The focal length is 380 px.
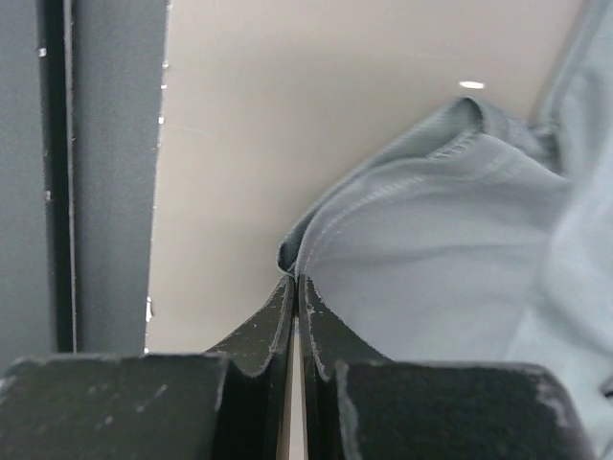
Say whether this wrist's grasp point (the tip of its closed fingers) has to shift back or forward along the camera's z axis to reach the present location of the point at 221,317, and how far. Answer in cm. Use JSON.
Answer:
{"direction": "forward", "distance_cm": 3.3}

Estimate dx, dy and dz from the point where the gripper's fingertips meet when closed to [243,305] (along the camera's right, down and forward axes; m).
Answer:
(-0.026, 0.014, 0.031)

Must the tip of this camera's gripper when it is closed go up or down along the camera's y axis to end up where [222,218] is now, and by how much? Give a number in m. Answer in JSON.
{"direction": "up", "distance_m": 0.027}

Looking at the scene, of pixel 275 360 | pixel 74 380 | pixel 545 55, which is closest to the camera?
pixel 74 380

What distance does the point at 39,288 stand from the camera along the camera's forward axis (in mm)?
166

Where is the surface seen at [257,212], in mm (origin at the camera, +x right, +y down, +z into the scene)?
(-21, -9, 163)

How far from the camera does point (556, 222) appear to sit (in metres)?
0.178

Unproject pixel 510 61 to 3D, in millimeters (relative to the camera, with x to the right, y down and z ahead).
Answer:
(81, -68, 148)

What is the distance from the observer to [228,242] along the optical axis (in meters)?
0.167

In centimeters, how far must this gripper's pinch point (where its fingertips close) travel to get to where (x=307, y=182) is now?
4.3

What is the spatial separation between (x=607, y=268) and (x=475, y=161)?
0.344ft

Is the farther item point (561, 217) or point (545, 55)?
point (561, 217)

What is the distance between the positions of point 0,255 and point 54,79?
0.256ft

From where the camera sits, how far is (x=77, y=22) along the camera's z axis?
13.2cm

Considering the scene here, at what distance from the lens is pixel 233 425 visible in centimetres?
3.5

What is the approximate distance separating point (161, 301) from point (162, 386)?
0.155 metres

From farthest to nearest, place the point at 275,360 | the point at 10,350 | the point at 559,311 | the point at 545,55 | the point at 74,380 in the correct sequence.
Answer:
the point at 559,311 → the point at 10,350 → the point at 545,55 → the point at 275,360 → the point at 74,380

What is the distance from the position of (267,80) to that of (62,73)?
0.247ft

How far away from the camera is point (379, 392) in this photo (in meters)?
0.032

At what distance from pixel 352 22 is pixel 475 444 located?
144 millimetres

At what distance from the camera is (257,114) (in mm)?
147

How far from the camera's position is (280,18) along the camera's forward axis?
0.443ft

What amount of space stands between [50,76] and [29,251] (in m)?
0.073

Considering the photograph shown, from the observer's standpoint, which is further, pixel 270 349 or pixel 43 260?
pixel 43 260

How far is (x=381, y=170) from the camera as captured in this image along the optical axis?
6.19 inches

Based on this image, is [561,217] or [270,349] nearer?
[270,349]

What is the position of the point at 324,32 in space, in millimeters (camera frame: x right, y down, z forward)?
(7, -75, 138)
